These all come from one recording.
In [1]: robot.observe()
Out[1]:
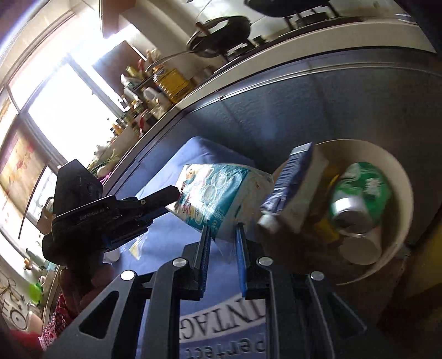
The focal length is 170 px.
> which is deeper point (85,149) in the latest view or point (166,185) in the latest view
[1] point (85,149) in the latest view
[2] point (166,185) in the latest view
1
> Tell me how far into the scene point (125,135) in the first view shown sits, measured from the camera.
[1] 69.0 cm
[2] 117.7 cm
2
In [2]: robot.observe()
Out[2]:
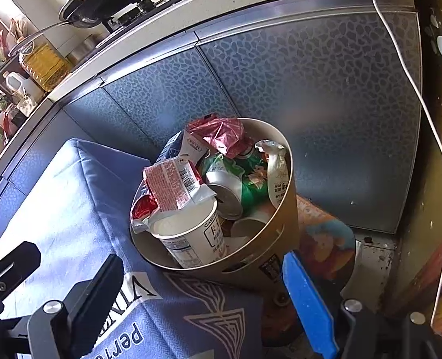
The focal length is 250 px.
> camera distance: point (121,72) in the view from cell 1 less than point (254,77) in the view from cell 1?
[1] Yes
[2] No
2
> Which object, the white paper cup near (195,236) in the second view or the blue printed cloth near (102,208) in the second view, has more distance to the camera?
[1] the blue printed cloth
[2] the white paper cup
1
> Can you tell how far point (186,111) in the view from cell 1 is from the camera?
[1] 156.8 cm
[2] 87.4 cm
2
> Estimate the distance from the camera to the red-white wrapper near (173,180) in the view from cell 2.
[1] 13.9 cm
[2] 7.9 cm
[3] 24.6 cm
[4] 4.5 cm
3
